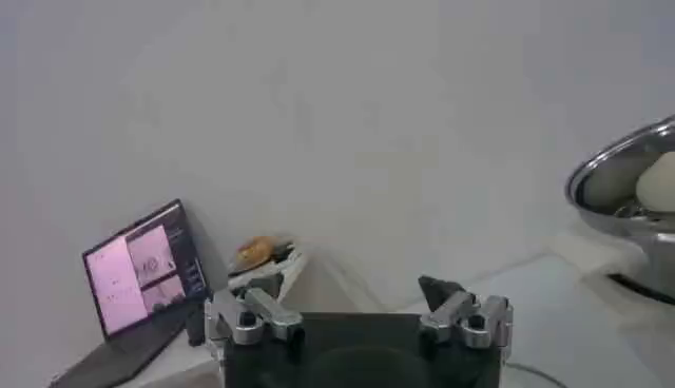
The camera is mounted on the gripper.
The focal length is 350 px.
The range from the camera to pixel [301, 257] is 29.5 inches.
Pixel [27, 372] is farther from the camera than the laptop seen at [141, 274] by 10.3 inches.
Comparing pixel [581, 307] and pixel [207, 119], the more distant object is pixel [207, 119].
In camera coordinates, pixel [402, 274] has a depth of 30.2 inches.
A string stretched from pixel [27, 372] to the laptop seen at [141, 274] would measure 27.1 inches.
